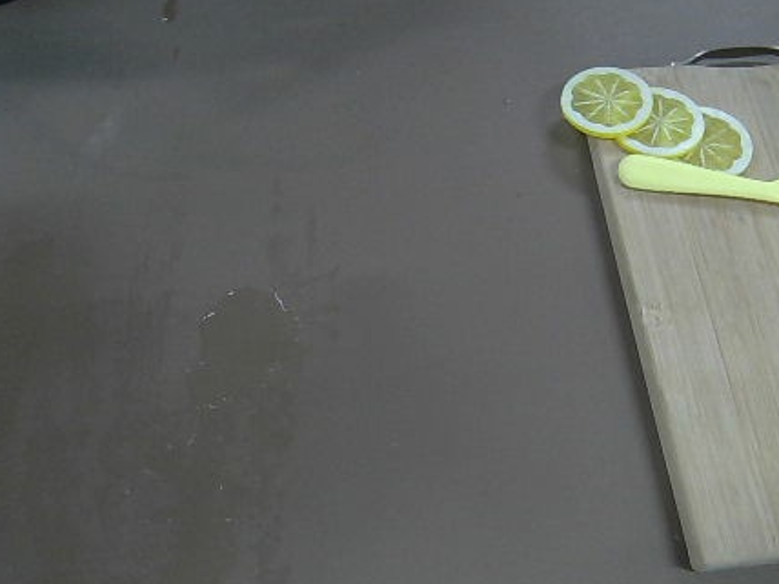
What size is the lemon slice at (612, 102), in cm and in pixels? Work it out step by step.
Physical size ≈ 5.8 cm
Edges: (561, 102), (652, 102)
Size in pixels = 652 − 561 = 91 px
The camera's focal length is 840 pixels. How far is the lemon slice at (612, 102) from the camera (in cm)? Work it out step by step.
Distance from the camera = focal length × physical size ÷ size in pixels = 840 × 5.8 ÷ 91 = 53.5 cm
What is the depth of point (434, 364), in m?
0.48
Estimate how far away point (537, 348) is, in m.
0.49
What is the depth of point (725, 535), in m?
0.43
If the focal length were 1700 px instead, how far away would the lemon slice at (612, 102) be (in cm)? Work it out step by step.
Distance from the camera = focal length × physical size ÷ size in pixels = 1700 × 5.8 ÷ 91 = 108.4 cm
